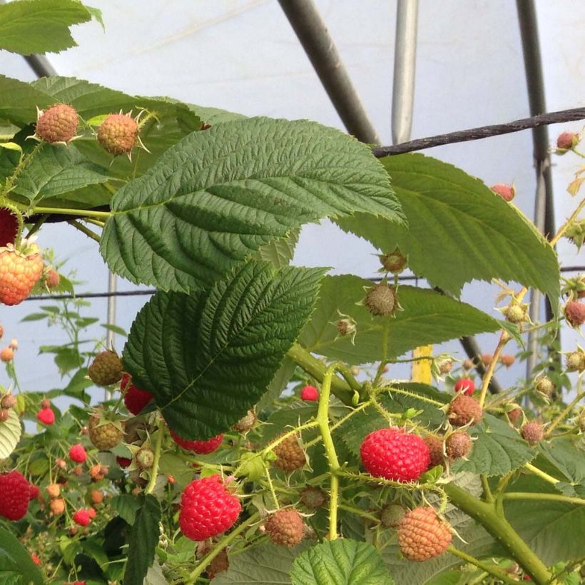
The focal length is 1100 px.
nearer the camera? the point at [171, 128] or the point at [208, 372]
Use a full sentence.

Of the point at [171, 128] and the point at [208, 372], the camera is closer to the point at [208, 372].

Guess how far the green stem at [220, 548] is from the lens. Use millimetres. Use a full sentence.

The green stem at [220, 548] appears at a camera distance of 418 mm.

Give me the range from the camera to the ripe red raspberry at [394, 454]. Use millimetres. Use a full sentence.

Measured from the camera, the ripe red raspberry at [394, 454] is 371 mm away.

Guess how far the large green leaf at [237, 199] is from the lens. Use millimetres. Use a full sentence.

The large green leaf at [237, 199] appears at a camera distance of 370 mm.

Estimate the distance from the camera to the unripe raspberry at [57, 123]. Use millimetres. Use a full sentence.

The depth of the unripe raspberry at [57, 123] is 399 mm.

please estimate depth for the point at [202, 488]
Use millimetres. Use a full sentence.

The distance from the camera to the point at [202, 488] is 376 mm.

